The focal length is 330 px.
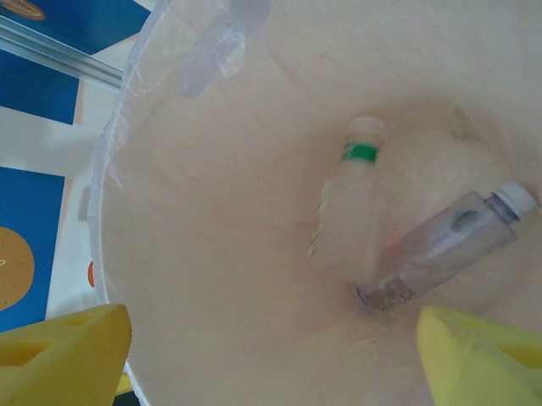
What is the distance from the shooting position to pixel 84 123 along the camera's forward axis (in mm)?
702

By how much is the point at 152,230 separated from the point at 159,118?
86 millimetres

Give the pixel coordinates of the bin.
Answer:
[204, 255]

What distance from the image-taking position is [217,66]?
8.35 inches

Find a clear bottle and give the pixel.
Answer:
[440,255]

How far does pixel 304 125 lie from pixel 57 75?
609mm

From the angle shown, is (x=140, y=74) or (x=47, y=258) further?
(x=47, y=258)

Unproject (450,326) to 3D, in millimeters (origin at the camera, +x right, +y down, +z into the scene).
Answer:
(43, 29, 79)

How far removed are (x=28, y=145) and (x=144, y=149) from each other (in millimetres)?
541

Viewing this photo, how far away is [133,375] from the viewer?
196mm

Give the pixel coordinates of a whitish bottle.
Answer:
(347, 223)

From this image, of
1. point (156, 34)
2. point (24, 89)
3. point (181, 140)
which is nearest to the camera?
point (156, 34)

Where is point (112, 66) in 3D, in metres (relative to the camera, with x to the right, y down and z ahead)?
(-0.338, -0.294, 0.710)

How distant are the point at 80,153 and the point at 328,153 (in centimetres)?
59.2

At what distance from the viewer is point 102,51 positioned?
64.3 centimetres

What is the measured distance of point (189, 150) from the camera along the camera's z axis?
0.843 ft

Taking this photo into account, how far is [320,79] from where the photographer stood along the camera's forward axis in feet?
0.78

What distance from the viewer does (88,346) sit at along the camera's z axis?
7.5cm

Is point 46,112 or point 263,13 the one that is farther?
point 46,112

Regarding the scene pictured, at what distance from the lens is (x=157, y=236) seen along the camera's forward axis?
25.9cm
